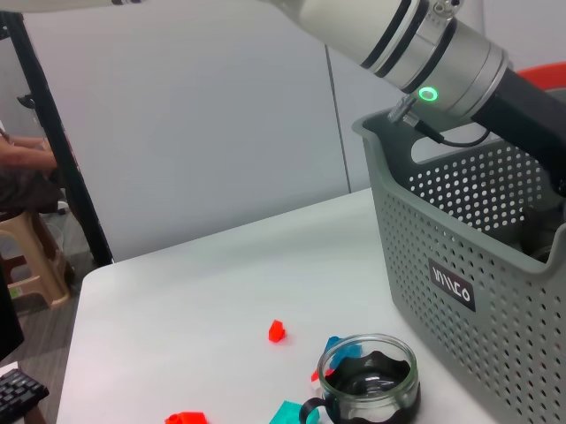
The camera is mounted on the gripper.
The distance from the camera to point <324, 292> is 603 mm.
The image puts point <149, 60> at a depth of 740 mm.
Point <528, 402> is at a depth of 343 mm.
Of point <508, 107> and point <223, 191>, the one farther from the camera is point <223, 191>.
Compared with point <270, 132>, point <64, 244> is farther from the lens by 2042 mm.
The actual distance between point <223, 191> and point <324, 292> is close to 296 mm.
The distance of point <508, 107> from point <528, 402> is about 200 mm.
